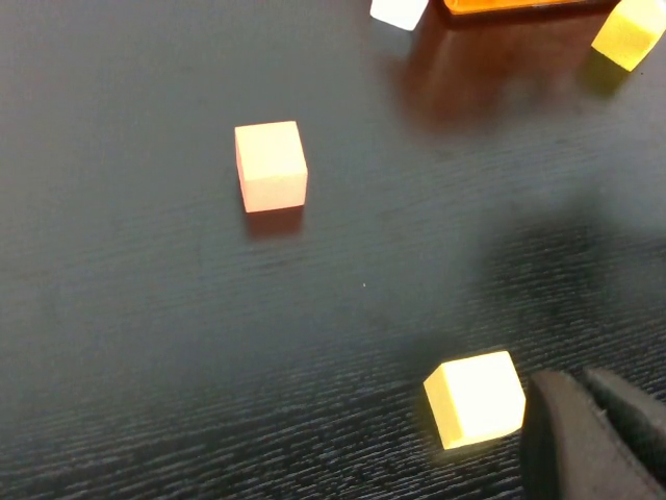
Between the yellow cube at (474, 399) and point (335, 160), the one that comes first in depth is the yellow cube at (474, 399).
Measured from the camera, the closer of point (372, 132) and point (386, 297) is point (386, 297).
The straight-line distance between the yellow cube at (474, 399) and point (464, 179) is 0.162 m.
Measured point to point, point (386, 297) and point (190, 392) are 0.122 m apart.
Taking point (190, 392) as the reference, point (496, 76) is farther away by 0.133 m.
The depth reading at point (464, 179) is 0.415 m.
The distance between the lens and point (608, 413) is 0.095 m.
